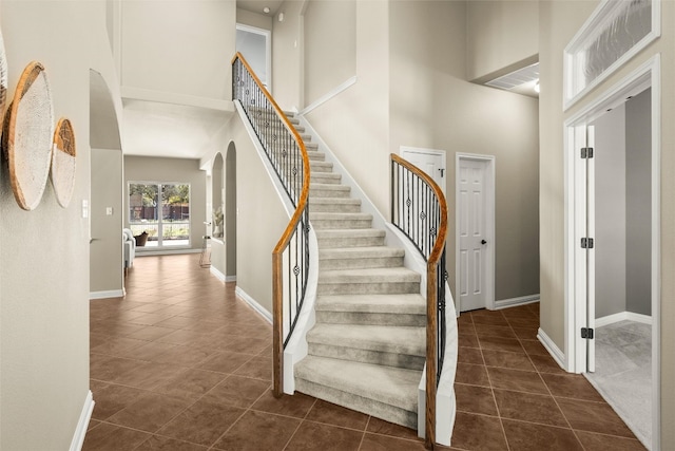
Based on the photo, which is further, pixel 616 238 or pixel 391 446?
pixel 616 238

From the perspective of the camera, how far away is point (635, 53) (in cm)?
231

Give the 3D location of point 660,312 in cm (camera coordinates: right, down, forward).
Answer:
(175, 47, 206)

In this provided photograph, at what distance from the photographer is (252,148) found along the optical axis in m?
5.64

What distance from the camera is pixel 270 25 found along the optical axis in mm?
9094

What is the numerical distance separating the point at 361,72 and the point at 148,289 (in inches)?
206

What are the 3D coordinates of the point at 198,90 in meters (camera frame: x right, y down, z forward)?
(-2.39, -2.33, 6.57)

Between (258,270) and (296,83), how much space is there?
3.86 metres

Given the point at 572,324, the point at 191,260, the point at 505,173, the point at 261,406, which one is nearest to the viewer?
the point at 261,406

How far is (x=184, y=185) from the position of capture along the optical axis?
41.2ft

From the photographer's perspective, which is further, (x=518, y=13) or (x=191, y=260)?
(x=191, y=260)

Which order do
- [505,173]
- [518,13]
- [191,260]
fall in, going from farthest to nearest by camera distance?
[191,260], [505,173], [518,13]

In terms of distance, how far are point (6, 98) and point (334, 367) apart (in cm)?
254

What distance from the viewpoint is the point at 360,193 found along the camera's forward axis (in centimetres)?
514

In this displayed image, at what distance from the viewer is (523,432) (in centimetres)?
244

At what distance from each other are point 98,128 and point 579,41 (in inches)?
230

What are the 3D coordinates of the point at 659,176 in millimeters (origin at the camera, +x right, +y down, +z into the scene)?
(1744, -263, 2062)

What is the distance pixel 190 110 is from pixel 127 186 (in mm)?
6435

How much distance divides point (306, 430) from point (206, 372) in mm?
1285

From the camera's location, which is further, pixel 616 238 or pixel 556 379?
pixel 616 238

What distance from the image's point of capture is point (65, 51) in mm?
1978

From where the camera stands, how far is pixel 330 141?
19.5 ft

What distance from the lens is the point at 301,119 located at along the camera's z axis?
22.9 ft
